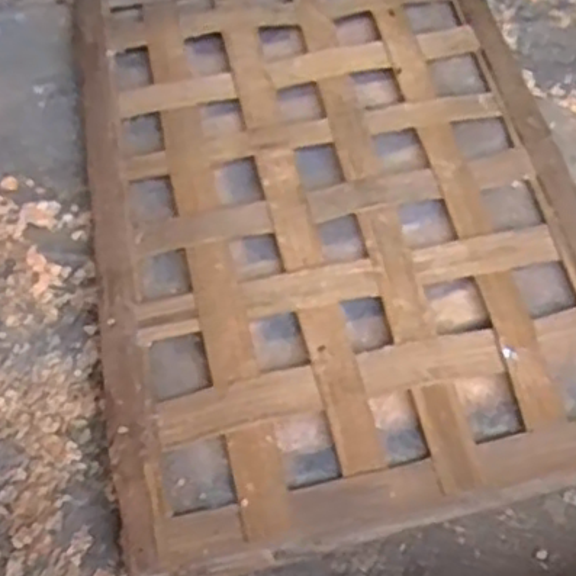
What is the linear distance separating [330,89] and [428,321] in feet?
0.777

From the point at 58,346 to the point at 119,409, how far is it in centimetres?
9.9

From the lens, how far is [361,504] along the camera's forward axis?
19.24 inches

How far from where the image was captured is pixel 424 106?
681 mm

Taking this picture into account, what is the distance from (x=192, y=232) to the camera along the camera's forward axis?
2.051ft

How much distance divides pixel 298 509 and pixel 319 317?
0.133 meters

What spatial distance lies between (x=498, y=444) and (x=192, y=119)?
0.351 metres

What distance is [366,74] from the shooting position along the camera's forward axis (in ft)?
2.326

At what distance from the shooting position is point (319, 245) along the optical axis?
0.609m

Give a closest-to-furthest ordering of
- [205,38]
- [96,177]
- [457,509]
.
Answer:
[457,509], [96,177], [205,38]

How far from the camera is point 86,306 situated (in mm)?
618

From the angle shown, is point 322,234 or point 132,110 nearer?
point 322,234

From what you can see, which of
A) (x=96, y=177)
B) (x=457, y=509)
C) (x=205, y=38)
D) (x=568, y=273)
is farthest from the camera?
(x=205, y=38)

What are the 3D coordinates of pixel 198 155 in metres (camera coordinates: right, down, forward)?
(-0.066, -0.098, 0.663)

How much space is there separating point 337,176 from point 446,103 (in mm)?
116

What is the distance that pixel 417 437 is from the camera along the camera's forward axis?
1.708 ft

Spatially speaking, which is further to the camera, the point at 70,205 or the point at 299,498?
the point at 70,205

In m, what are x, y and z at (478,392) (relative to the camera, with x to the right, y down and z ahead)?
(0.121, 0.066, 0.539)

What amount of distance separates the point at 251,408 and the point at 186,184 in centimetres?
19.6

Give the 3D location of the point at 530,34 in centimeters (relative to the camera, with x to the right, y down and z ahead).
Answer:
(21.7, -22.6, 77.7)

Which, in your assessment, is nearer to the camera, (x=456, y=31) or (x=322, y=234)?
(x=322, y=234)

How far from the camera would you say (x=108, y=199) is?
652mm

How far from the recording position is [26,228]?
2.179 feet
